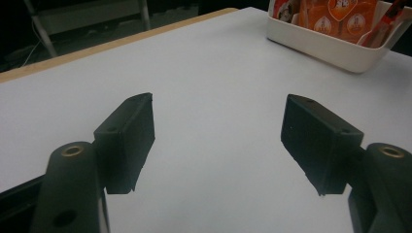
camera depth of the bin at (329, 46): 38.1 cm
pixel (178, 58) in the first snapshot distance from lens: 40.4 cm
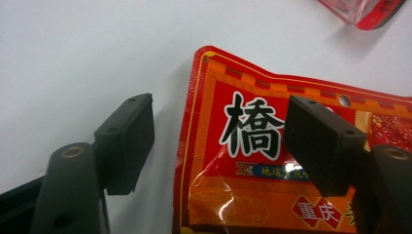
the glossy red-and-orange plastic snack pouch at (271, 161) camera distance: 10.0 cm
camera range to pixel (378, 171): 5.6 cm
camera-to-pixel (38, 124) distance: 9.7 cm
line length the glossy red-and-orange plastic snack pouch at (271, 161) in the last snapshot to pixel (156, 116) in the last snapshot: 6.0 cm
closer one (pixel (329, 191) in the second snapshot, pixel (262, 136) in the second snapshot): pixel (329, 191) in the second snapshot
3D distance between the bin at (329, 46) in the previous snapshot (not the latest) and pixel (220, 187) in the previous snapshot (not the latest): 33.5 cm
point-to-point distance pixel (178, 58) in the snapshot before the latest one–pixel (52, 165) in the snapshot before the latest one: 36.2 cm
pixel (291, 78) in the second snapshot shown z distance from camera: 12.3 cm
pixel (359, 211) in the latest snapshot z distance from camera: 6.4 cm
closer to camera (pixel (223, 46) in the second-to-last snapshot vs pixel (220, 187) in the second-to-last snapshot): pixel (220, 187) in the second-to-last snapshot
